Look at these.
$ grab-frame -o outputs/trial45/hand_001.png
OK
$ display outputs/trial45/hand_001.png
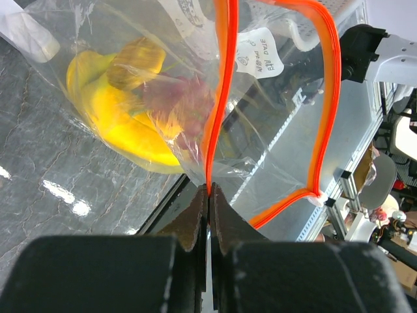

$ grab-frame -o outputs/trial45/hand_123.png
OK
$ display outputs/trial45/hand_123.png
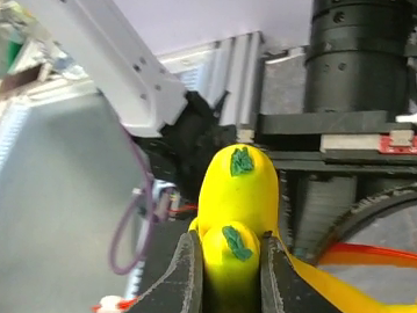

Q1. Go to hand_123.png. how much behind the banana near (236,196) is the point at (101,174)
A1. approximately 57.2cm

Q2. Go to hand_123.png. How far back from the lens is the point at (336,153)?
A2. approximately 20.8cm

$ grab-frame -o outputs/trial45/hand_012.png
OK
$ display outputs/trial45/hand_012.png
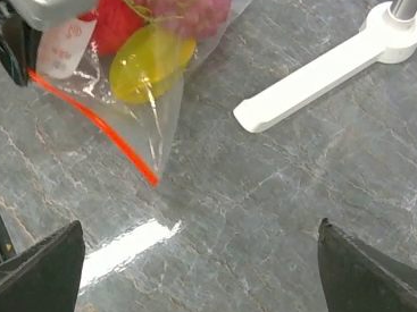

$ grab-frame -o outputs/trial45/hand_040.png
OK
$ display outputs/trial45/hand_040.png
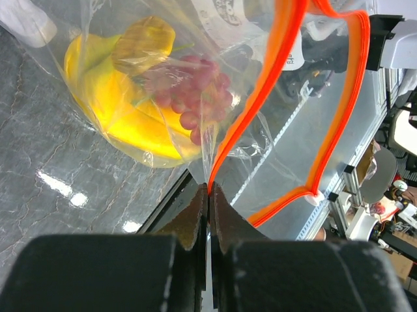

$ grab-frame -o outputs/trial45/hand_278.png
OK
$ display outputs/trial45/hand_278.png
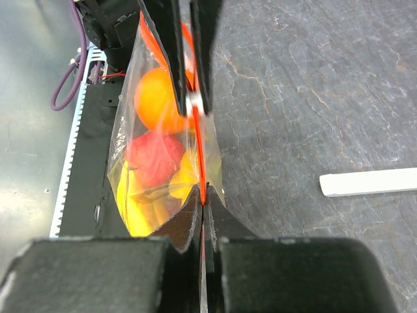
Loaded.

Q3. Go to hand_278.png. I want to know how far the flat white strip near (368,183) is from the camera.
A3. approximately 35.8cm

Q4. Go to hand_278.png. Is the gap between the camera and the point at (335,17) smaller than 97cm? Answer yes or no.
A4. yes

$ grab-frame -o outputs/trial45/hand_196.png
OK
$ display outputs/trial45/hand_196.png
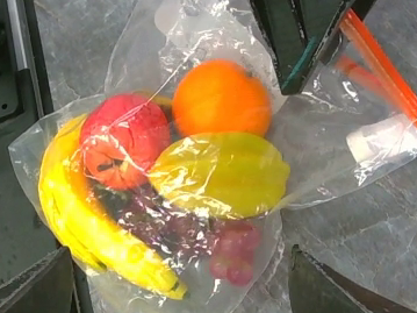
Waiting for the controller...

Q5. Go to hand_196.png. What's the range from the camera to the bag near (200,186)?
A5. approximately 29.8cm

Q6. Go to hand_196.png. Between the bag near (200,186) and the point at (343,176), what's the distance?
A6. approximately 13.2cm

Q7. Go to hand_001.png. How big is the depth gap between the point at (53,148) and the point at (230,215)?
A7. approximately 19.0cm

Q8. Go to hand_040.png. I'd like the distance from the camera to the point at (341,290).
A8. approximately 3.0cm

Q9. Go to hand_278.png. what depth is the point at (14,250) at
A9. approximately 35.0cm

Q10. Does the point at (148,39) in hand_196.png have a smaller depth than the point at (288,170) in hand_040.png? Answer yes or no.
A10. yes

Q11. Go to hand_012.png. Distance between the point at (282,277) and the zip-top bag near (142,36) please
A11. approximately 25.6cm

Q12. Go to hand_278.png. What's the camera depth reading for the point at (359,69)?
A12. approximately 46.2cm

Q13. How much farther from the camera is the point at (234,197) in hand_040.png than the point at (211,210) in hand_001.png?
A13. 38.6cm

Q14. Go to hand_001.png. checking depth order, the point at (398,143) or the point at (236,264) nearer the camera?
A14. the point at (236,264)

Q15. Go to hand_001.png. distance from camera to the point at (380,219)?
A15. approximately 139.1cm

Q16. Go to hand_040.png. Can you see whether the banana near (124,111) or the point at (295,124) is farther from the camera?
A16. the point at (295,124)

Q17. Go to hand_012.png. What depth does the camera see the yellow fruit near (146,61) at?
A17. approximately 42.4cm

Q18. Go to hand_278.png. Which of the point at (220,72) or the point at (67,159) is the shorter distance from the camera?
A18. the point at (67,159)

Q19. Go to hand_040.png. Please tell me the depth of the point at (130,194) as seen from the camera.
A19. approximately 34.6cm

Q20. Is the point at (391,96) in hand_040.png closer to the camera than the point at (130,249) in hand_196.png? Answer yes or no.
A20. no

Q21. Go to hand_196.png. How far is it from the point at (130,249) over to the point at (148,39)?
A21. approximately 21.9cm

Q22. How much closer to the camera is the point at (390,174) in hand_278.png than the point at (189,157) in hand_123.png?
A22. 12.4cm

